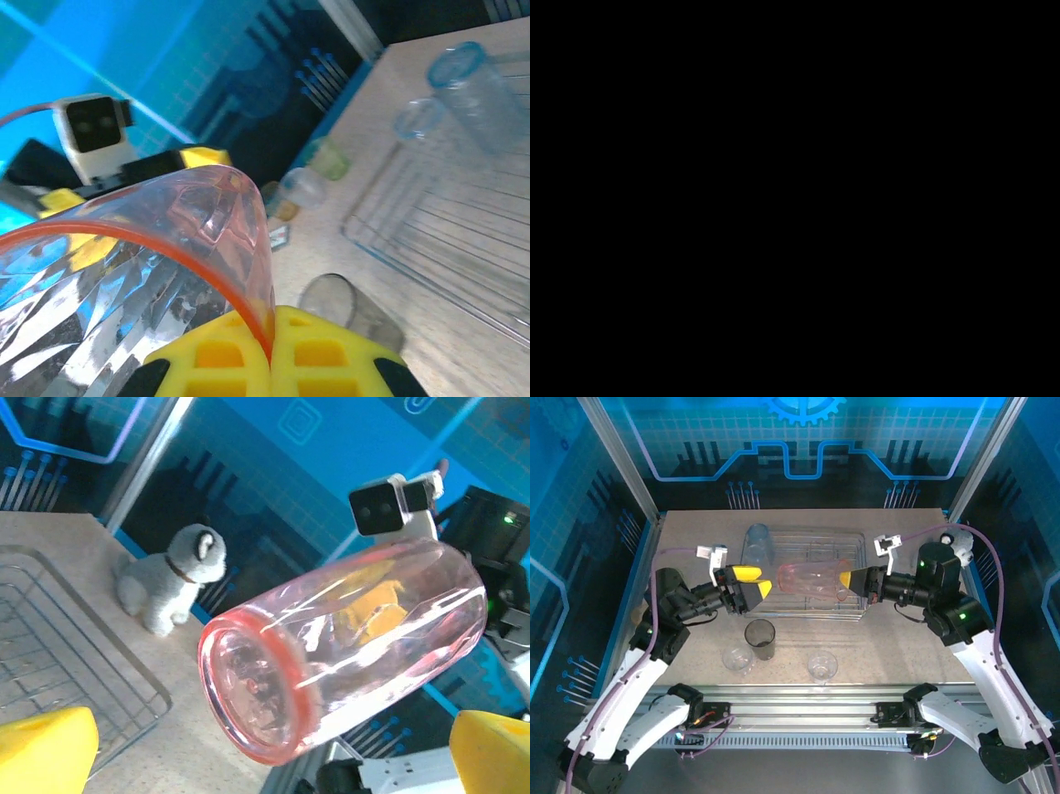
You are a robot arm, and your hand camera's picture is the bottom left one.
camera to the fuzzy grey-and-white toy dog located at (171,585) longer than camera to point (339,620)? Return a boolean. true
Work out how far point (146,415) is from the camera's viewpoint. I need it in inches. 31.2 in
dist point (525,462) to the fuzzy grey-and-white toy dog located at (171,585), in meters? 0.675 m
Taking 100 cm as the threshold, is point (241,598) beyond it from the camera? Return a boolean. false
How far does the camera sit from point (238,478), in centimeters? 81.1 cm
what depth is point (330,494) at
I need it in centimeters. 74.8 cm
